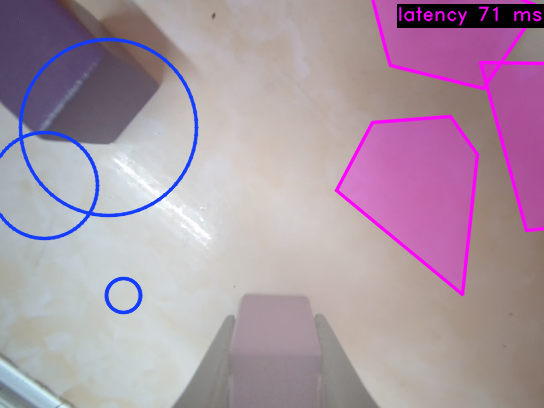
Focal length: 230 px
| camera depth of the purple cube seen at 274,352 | 7.1 cm |
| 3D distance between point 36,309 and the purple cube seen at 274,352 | 10.6 cm |
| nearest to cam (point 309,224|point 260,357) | point 260,357 |
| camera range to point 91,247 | 9.7 cm |
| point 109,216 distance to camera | 9.5 cm |
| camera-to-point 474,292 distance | 10.4 cm |
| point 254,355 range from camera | 7.1 cm |
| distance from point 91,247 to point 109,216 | 1.5 cm |
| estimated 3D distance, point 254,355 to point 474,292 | 10.0 cm |
